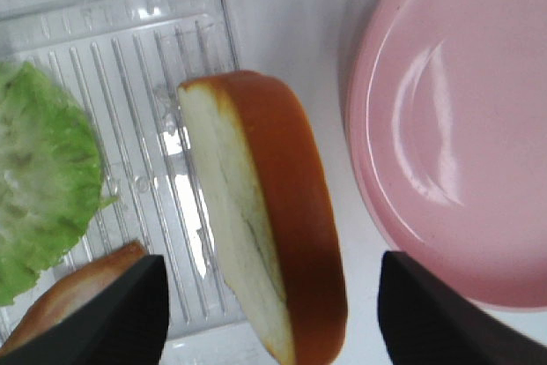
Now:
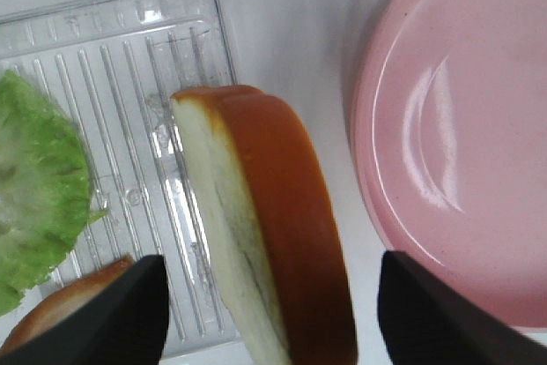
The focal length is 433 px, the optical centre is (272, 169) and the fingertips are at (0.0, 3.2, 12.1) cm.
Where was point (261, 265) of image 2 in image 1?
[263, 227]
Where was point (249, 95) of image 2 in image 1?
[253, 76]
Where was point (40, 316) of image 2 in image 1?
[54, 297]
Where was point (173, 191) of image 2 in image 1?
[179, 178]
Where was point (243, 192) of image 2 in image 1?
[247, 162]
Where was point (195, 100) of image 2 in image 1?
[203, 84]
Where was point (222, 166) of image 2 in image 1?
[227, 142]
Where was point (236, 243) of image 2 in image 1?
[239, 215]
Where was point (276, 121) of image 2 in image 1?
[276, 98]
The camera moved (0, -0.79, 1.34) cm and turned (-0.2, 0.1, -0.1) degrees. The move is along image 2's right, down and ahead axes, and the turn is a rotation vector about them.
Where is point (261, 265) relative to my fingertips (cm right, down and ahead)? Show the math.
Match in image 1: (263, 227)
Lens distortion: small
Corrected for the turn = (263, 227) rotated by (0.2, -0.1, 0.1) degrees = (262, 225)
Shift in y = 225 - 265 = -40 px
Pixels from centre = 225 - 169 = 56 px
Depth = (focal length * move down - pixels from centre * move ahead) / shift = (433 * (-0.79) - 56 * 1.34) / (-40) = (-342.07 - 75.04) / (-40) = -417.11 / (-40) = 10.4 cm
Right of the camera = (x - centre x) * depth / focal length = (261 - 272) * 10.4 / 433 = -0.3 cm
Down from the camera = (y - centre y) * depth / focal length = (265 - 169) * 10.4 / 433 = 2.3 cm
Offset = (right, down, depth) - fingertips = (-0.3, 2.3, 10.4) - (0.0, 3.2, 12.1) = (-0.3, -0.9, -1.7) cm
Would closing now pinch that exact spot? maybe
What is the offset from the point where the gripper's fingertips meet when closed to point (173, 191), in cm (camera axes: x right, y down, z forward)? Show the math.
Match in image 1: (179, 178)
Lens distortion: small
Corrected for the turn = (179, 178) rotated by (0.2, -0.1, 0.1) degrees = (178, 176)
Shift in y = 176 - 191 = -15 px
Pixels from centre = 176 - 169 = 7 px
Depth = (focal length * move down - pixels from centre * move ahead) / shift = (433 * (-0.79) - 7 * 1.34) / (-15) = (-342.07 - 9.38) / (-15) = -351.45 / (-15) = 23.4 cm
Right of the camera = (x - centre x) * depth / focal length = (173 - 272) * 23.4 / 433 = -5.4 cm
Down from the camera = (y - centre y) * depth / focal length = (191 - 169) * 23.4 / 433 = 1.2 cm
Offset = (right, down, depth) - fingertips = (-5.4, 1.2, 23.4) - (0.0, 3.2, 12.1) = (-5.4, -2.0, 11.3) cm
Would closing now pinch that exact spot? no
